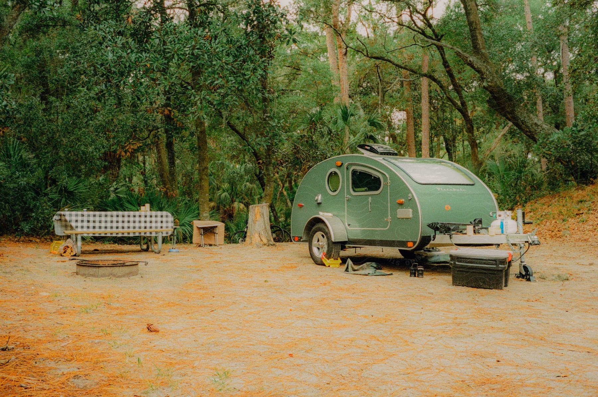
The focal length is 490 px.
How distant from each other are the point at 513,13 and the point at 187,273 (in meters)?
22.8

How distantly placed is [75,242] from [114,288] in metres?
4.69

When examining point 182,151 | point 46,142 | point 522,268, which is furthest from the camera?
point 182,151

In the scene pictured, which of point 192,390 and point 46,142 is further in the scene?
point 46,142

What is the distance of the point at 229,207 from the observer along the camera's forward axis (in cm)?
1820

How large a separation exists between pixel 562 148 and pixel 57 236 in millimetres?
14947

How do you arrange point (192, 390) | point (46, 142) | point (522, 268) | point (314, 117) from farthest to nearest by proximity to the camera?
point (314, 117) → point (46, 142) → point (522, 268) → point (192, 390)

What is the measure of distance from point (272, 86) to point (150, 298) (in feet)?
38.8

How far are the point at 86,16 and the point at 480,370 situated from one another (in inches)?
510

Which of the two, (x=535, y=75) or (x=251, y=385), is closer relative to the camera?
(x=251, y=385)

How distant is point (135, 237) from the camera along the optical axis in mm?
14242

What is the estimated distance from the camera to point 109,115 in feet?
44.0

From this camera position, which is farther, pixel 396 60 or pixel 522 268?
pixel 396 60

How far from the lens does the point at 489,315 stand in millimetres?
5148

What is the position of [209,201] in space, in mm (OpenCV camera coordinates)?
(-3246, 102, 17594)

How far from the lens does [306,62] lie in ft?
73.0

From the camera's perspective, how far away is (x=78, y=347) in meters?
3.85

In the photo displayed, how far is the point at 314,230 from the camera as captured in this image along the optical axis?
9.55 metres

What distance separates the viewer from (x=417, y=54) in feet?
72.6

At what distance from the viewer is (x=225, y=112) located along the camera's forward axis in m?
14.3

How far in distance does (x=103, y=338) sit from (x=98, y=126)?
1028 cm

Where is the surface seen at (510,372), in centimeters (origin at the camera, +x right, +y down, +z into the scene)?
(150, 123, 343)

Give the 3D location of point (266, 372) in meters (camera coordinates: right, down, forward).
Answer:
(-0.23, 1.23, 3.44)
